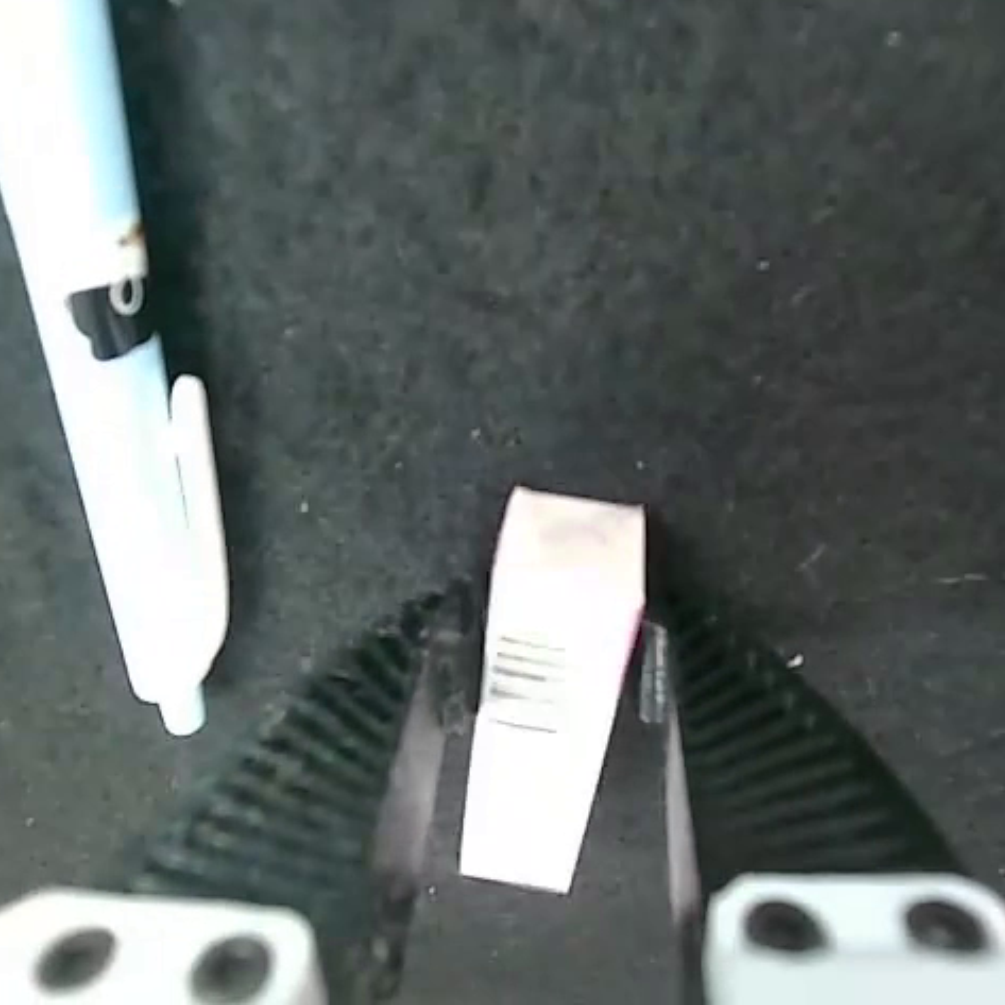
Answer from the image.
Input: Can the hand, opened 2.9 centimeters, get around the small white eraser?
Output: Yes.
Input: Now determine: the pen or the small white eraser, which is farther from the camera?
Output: small white eraser
